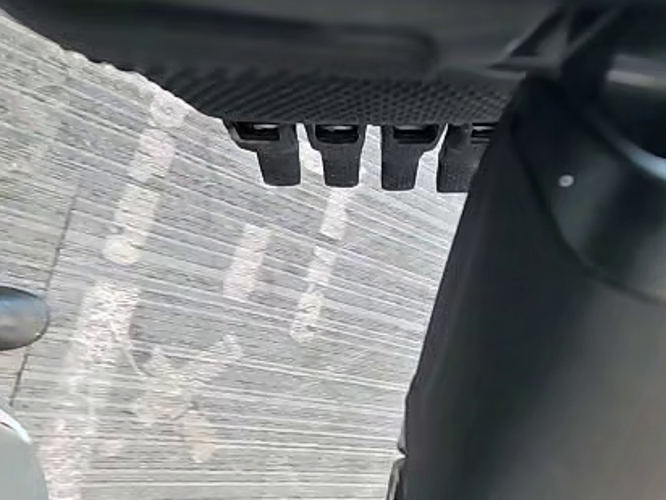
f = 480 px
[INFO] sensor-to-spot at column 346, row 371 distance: 79.4 cm.
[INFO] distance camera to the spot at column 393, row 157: 13.1 cm.
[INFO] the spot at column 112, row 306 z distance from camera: 60.9 cm.
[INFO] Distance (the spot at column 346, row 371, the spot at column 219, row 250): 29.5 cm.
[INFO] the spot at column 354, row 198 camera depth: 79.1 cm.
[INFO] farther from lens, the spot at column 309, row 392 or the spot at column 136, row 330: The spot at column 309, row 392.
